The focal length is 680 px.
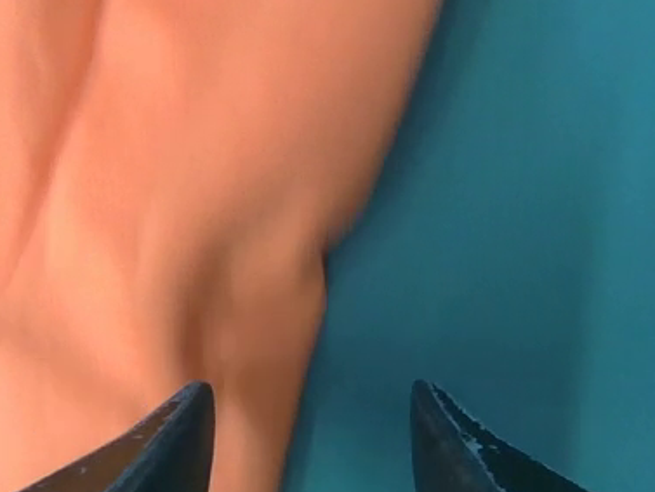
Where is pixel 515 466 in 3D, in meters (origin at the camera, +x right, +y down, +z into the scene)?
(0.027, 0.031, 0.094)

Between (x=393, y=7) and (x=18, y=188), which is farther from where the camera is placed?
(x=18, y=188)

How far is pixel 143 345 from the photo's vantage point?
0.150 meters

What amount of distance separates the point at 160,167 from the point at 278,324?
1.69 inches

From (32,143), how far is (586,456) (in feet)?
0.480

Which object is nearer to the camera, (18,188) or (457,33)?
(457,33)

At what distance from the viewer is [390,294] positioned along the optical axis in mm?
153

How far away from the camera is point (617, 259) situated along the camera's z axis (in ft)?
0.455

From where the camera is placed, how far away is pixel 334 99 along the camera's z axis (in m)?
0.142

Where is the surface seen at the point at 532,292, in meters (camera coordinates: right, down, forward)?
(0.044, 0.010, 0.144)

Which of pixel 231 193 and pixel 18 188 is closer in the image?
pixel 231 193

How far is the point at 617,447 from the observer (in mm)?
139

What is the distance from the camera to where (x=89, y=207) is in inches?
6.13

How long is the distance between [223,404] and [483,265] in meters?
0.066

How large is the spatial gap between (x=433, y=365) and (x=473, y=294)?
0.72 inches

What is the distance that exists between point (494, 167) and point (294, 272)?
0.158 feet

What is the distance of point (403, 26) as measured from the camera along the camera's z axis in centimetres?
14.0

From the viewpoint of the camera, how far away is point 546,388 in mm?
144

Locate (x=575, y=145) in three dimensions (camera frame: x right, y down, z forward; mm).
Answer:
(51, -20, 140)

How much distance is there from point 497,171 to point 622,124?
2.6 cm

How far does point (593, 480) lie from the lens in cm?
14.1
